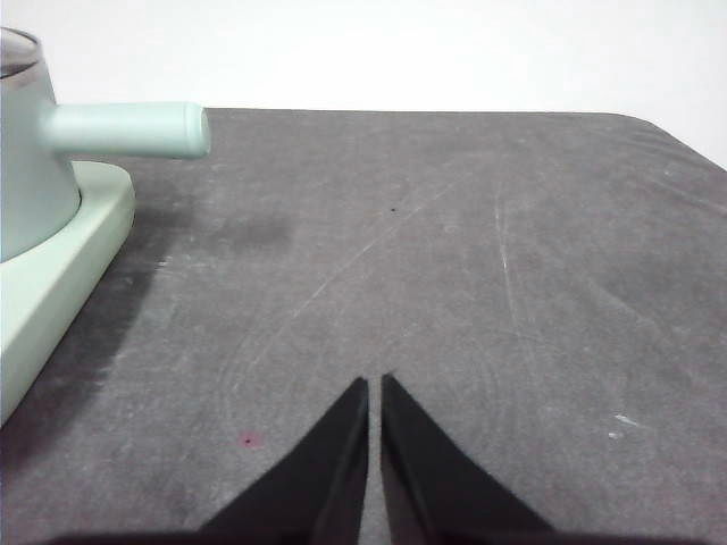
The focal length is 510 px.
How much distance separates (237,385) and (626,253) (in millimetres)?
315

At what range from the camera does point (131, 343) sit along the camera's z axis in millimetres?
302

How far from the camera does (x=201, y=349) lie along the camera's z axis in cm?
30.0

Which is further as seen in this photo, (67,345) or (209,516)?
(67,345)

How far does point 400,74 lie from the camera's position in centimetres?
68.1

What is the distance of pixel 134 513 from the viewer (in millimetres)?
217

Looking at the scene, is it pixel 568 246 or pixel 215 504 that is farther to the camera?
pixel 568 246

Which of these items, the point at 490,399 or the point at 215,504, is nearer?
the point at 215,504

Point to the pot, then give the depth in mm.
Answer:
[25,159], 265 mm

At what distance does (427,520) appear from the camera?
0.069 meters

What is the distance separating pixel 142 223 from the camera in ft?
1.374

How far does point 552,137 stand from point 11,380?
23.74 inches

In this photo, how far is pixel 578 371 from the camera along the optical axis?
29.7 centimetres

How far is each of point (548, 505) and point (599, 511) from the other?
0.022m

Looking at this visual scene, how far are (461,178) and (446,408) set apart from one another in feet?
1.001

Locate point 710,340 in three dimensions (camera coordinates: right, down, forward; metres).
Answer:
(0.214, 0.044, 0.326)

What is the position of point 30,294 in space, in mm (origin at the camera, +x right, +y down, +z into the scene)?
(-165, 12, 247)

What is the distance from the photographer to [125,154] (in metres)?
0.288
